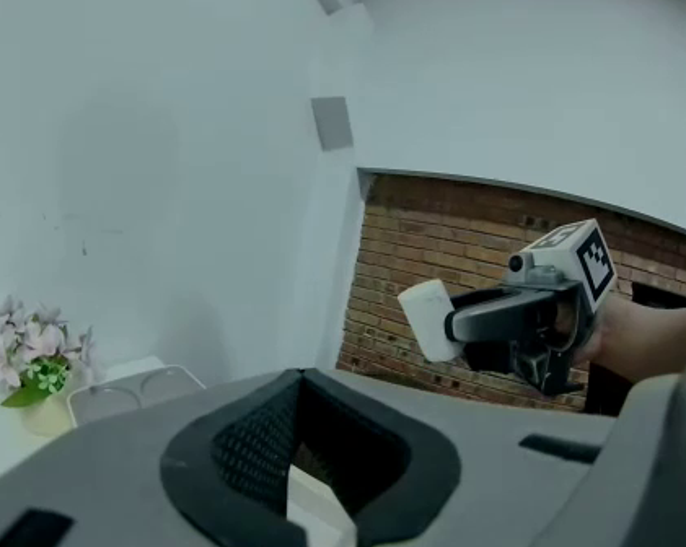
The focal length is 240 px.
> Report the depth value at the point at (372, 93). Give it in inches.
It's about 37 inches away.
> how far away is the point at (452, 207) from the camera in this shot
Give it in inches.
Maybe 42 inches.
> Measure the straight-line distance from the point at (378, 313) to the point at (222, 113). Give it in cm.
Straight line: 105 centimeters.
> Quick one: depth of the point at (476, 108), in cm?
Looks like 83 centimeters.
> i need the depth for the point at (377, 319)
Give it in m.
It's 1.22 meters away.
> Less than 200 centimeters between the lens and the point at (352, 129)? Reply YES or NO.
YES
